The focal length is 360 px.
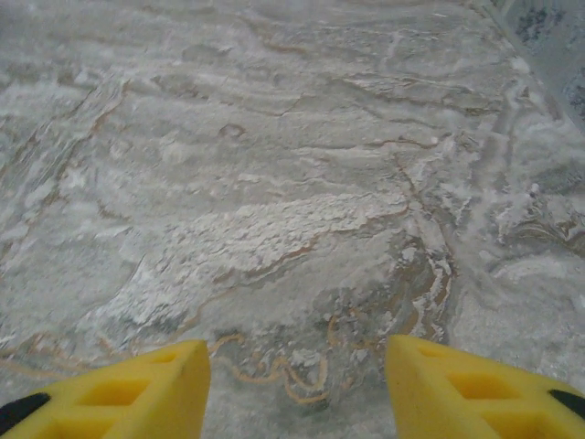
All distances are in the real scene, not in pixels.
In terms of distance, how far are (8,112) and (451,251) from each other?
25.5 cm

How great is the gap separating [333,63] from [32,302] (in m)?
0.228

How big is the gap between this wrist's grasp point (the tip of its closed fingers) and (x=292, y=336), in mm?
58

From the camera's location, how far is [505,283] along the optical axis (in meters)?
0.172

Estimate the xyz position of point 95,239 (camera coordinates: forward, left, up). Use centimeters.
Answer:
(16.5, 9.2, -0.9)

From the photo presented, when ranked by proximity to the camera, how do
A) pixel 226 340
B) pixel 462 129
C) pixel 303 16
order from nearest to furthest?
pixel 226 340 → pixel 462 129 → pixel 303 16

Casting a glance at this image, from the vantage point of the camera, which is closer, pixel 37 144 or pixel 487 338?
pixel 487 338

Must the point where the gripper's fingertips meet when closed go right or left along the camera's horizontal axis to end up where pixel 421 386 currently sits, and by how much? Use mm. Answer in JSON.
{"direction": "right", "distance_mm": 24}

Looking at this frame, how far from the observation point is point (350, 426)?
0.134 metres

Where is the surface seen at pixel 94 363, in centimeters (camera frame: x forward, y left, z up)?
(13.8, 7.7, -5.6)

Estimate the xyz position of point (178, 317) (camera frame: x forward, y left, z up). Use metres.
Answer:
(0.150, 0.048, -0.041)

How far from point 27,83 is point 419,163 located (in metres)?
0.242

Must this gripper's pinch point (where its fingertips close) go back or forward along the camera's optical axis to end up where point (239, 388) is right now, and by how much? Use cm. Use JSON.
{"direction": "forward", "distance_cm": 4.4}

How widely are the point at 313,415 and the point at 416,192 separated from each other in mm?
125

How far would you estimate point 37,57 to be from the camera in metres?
0.229

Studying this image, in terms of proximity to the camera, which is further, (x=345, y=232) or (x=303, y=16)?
(x=303, y=16)

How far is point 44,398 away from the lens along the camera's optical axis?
0.063 meters

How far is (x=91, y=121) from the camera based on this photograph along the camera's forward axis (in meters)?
0.204

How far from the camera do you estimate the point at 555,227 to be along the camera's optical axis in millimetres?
194

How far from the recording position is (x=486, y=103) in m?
0.247

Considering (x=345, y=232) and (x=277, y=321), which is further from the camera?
(x=345, y=232)

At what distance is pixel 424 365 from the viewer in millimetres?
73

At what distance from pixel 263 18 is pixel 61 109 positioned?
0.533ft

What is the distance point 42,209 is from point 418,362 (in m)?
0.179

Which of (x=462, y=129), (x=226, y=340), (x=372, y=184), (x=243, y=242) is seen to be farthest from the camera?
(x=462, y=129)

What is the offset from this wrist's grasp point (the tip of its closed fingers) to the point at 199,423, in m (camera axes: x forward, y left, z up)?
(-0.006, 0.024, -0.015)

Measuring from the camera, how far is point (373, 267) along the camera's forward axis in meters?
0.171
